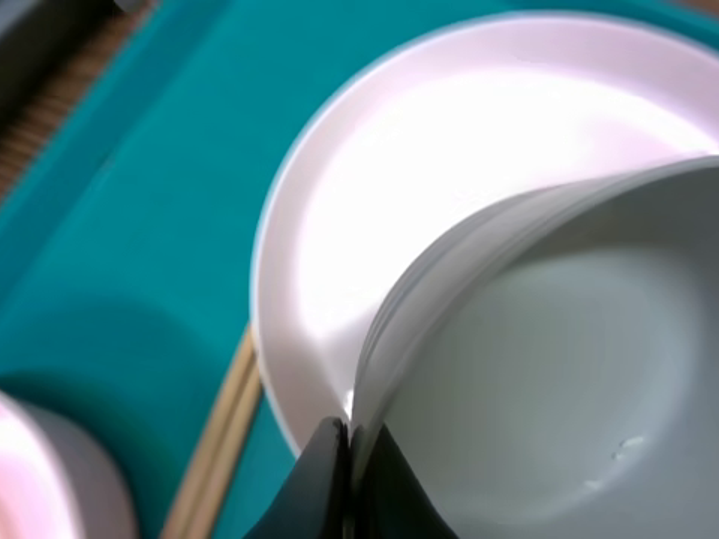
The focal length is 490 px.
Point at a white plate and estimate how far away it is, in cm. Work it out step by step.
Location: (526, 102)
Edge pixels: (252, 303), (712, 52)
Span in pixels = sqrt((712 - 252)^2 + (303 - 52)^2) = 524 px
Physical span ≈ 17.0 cm
Depth = focal length * physical span / span in pixels = 490 * 17.0 / 524 = 15.9 cm
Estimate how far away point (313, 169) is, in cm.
16.6
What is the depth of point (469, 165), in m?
0.168
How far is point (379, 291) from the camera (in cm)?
16.0
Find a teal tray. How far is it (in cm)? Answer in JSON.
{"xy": [87, 309], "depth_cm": 18.0}
